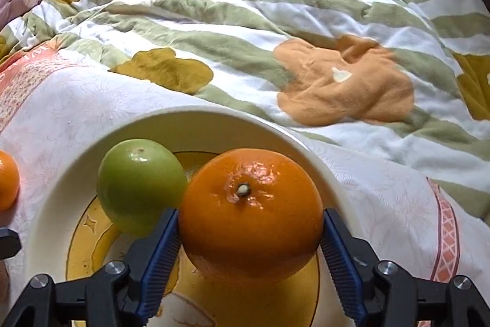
the small orange fruit seen at 252,208/the striped quilt seen at 385,61 closer to camera: small orange fruit
the small orange fruit seen at 252,208_width (centimeters): 5.5
real distance the green apple seen at 140,176 to the striped quilt seen at 385,61 (centimeters): 48.1
the green apple seen at 140,176 depth estimate (centimeters): 12.2
